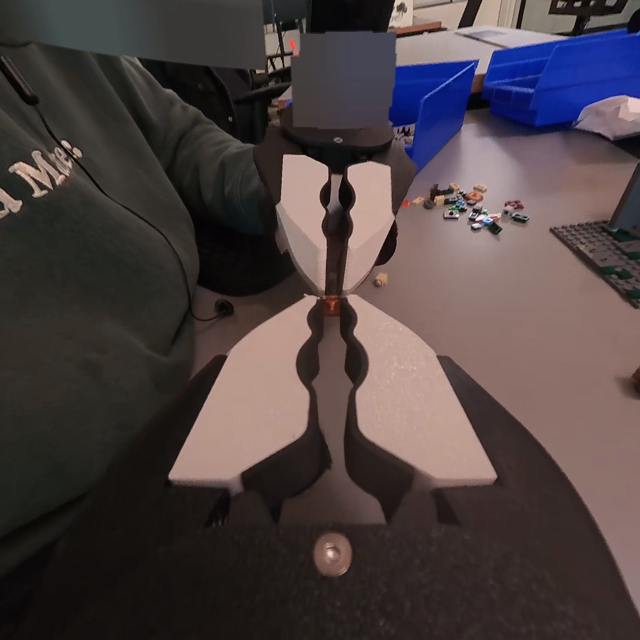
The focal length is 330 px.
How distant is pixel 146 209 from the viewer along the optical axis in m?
0.270

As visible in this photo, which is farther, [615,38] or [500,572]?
[615,38]

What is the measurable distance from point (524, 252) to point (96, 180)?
364 millimetres

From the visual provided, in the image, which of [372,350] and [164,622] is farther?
[372,350]

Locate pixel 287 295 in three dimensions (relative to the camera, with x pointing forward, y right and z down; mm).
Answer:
(320, -31, -24)

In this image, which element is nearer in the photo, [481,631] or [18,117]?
[481,631]

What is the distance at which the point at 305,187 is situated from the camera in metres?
0.179

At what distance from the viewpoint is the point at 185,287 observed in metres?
0.280

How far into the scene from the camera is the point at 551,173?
43.1 centimetres

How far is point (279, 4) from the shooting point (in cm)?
412.6

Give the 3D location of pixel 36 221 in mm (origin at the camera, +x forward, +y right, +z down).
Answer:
(178, -147, -51)

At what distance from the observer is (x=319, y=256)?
15.6 centimetres

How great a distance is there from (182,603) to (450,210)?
41.6 cm

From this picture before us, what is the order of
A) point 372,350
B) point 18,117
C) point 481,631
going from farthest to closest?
point 18,117
point 372,350
point 481,631

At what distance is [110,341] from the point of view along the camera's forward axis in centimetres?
19.8

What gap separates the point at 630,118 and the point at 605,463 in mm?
446

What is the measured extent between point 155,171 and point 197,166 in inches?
2.84

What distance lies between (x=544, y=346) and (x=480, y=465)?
209 mm

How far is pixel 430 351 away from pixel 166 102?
401mm

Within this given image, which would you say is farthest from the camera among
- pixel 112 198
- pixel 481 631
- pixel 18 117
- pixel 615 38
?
pixel 615 38

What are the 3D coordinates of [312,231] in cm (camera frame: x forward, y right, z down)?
(16.2, -0.3, -4.3)

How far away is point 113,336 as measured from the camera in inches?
7.90

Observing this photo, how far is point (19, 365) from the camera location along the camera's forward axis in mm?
156
